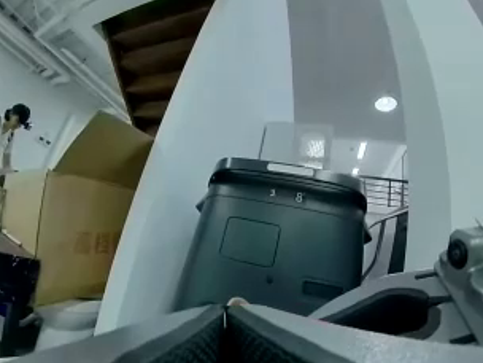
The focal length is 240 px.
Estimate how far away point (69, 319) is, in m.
0.774
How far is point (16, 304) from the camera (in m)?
0.562
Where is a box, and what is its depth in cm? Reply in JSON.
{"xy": [81, 206], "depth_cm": 79.6}
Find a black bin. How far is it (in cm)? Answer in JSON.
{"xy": [288, 236], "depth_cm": 65.5}
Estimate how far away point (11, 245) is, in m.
0.658
